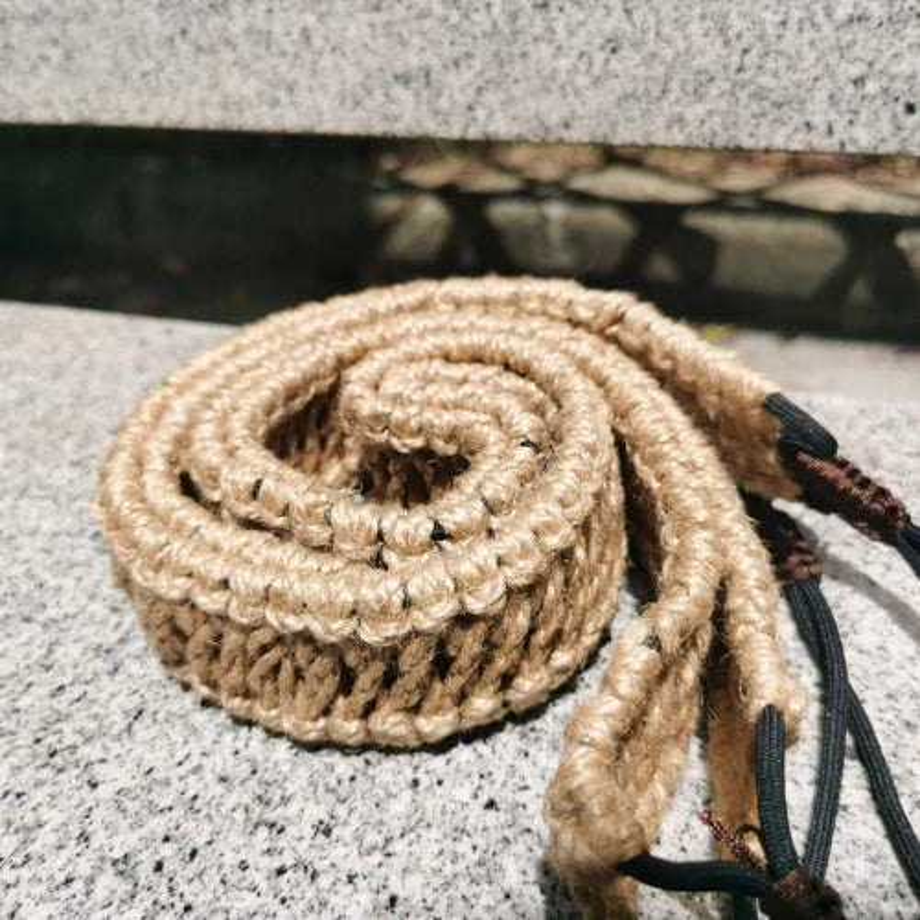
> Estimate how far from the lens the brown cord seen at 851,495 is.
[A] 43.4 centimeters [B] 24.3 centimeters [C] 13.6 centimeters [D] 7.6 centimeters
[B] 24.3 centimeters
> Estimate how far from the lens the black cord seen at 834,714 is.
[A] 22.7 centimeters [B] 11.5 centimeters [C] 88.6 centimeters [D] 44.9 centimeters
[A] 22.7 centimeters
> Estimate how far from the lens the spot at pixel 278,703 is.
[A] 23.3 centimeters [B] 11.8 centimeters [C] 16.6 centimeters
[A] 23.3 centimeters
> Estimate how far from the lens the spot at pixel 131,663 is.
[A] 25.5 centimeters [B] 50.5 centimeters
[A] 25.5 centimeters
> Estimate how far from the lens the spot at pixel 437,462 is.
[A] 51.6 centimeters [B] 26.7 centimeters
[B] 26.7 centimeters
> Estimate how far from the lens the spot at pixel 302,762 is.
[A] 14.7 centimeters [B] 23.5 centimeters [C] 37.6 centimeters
[B] 23.5 centimeters
